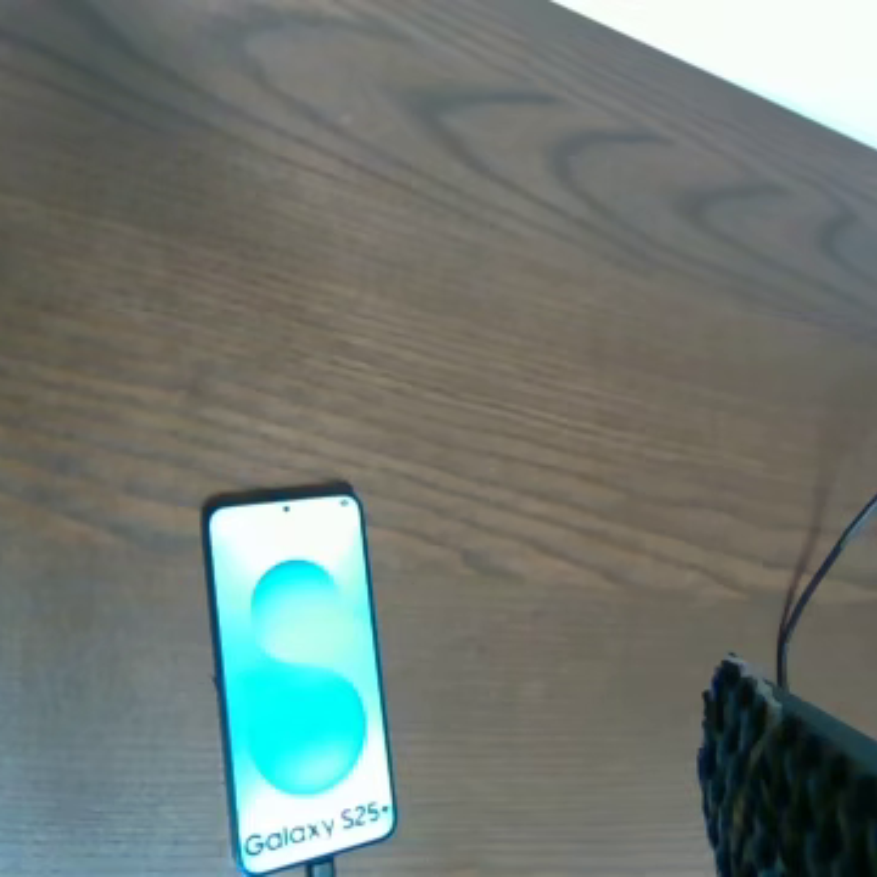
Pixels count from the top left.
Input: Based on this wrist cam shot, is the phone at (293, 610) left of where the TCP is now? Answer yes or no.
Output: Yes.
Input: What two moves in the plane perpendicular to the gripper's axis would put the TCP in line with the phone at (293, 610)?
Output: 2.0 cm to the left, 15.0 cm down.
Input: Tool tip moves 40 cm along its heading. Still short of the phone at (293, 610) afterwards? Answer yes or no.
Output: No.
